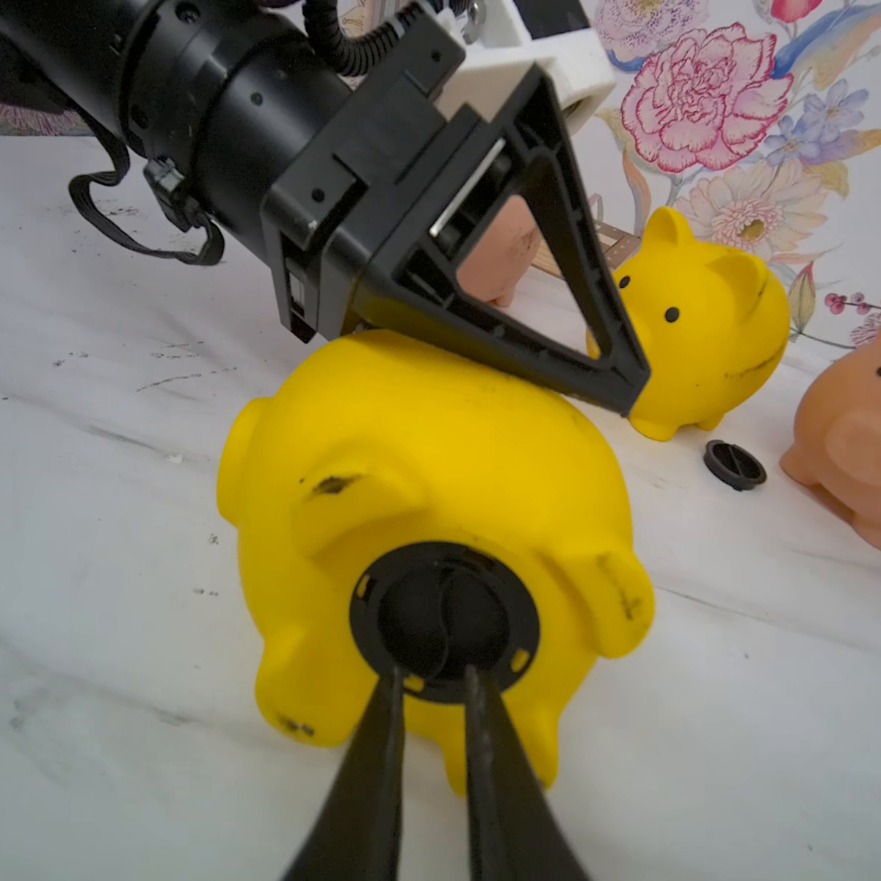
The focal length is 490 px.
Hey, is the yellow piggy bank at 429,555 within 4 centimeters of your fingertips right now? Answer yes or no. Yes
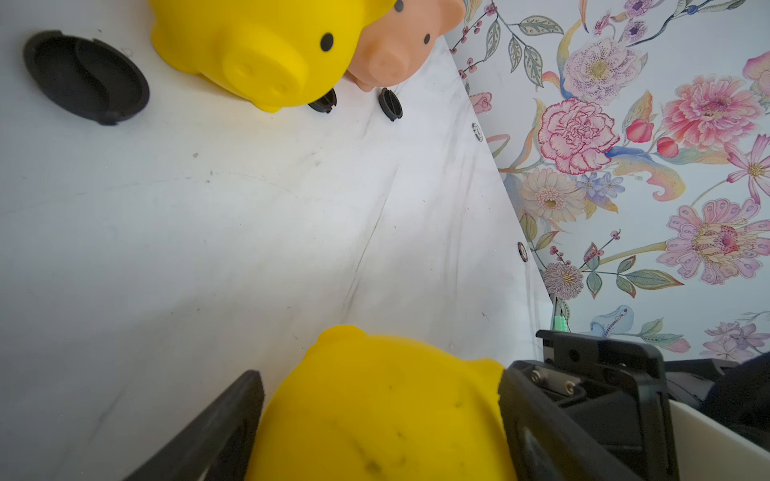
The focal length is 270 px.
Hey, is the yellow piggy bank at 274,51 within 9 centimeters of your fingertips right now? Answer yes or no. No
